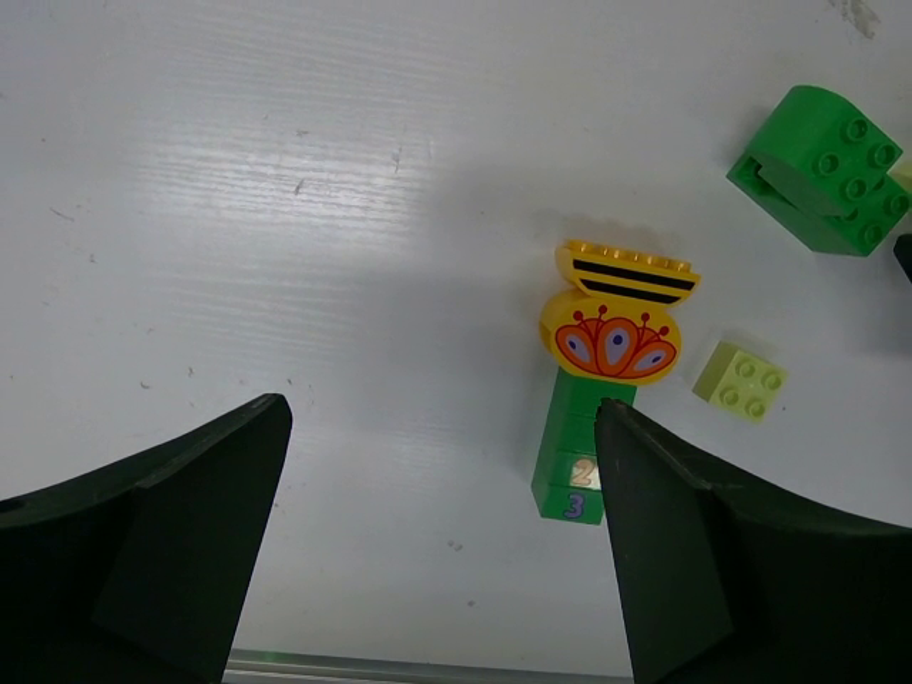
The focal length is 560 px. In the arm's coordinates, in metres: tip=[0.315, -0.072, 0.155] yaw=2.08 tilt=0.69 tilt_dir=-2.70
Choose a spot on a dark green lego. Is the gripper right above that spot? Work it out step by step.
Dark green lego: at (565, 463)
Spot straight below the gripper: (429, 324)
Gap right in the image ≈ 0.068 m
Gap up in the image ≈ -0.065 m
Image right, in the arm's axes = (cos(yaw), sin(yaw)) = (cos(2.08), sin(2.08)) = (-0.487, 0.873)
Image up, in the arm's axes = (-sin(yaw), cos(yaw)) = (-0.873, -0.487)
Move = gap right × image right + gap up × image up = 0.068 × (-0.487, 0.873) + (-0.065) × (-0.873, -0.487) = (0.024, 0.091) m
Goal = tip + move = (0.315, -0.072) + (0.024, 0.091) = (0.339, 0.019) m
Length of the move = √(0.024² + 0.091²) = 0.094 m
Lined up (within 0.02 m)? 0.094 ≥ 0.02, so no
